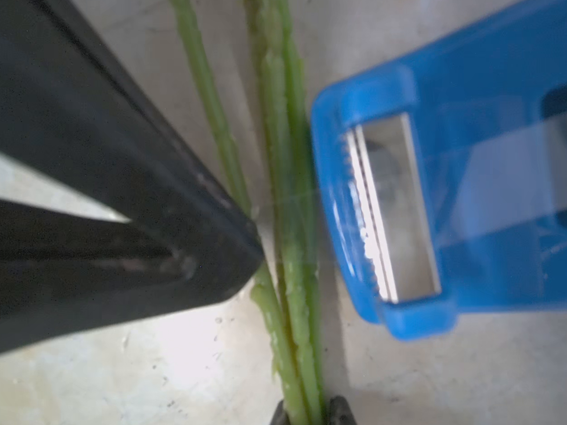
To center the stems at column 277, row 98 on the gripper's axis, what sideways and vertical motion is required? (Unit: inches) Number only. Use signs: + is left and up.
0.4, 3.1
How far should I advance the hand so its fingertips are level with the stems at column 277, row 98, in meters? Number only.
0.021
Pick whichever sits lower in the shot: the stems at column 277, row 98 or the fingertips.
the fingertips
